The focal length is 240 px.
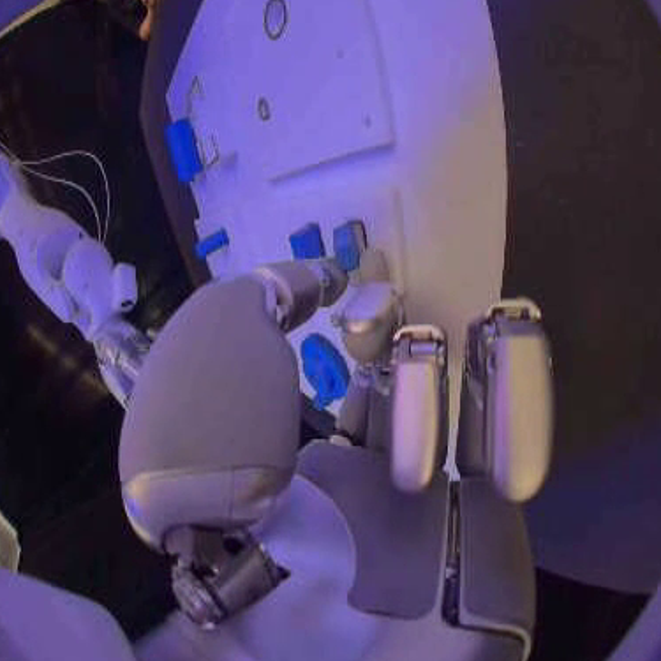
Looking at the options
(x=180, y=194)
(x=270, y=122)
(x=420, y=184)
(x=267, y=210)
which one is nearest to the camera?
(x=420, y=184)

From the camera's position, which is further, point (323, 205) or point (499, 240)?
point (323, 205)

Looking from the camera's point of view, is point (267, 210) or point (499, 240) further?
point (267, 210)

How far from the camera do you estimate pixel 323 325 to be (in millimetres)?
222

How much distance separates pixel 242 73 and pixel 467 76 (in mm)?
159

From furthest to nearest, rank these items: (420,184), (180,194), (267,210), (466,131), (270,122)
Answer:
(180,194) > (267,210) > (270,122) > (420,184) > (466,131)

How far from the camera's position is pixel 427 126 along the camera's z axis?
9.0 centimetres

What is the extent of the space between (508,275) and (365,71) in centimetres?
10.8

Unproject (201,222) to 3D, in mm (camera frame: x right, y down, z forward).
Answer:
(-193, -127, 312)

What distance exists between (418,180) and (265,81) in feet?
0.390

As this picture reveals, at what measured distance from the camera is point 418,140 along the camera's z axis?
96 millimetres

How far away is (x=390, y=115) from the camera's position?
9.6 centimetres

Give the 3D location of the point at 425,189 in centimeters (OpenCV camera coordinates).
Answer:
(4.8, -5.6, 10.6)

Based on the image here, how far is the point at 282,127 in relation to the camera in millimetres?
135

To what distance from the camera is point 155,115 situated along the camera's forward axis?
0.315m

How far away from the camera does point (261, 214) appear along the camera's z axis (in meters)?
0.202

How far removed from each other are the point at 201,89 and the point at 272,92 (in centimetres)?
9.2

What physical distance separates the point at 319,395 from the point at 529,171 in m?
0.227

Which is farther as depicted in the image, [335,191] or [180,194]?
[180,194]

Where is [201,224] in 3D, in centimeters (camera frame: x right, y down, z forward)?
(-19.5, -12.5, 31.4)

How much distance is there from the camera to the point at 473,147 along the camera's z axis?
3.27 inches

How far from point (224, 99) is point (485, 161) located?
209 mm

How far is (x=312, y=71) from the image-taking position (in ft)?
0.335
